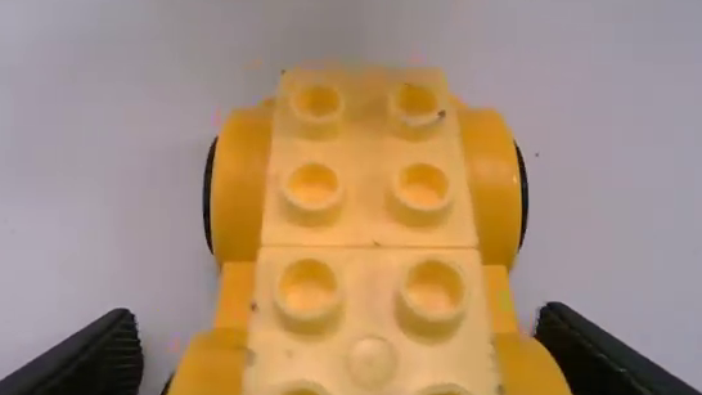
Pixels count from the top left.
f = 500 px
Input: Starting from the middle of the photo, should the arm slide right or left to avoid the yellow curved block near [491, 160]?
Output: left
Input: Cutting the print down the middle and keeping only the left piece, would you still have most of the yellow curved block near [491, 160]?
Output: no
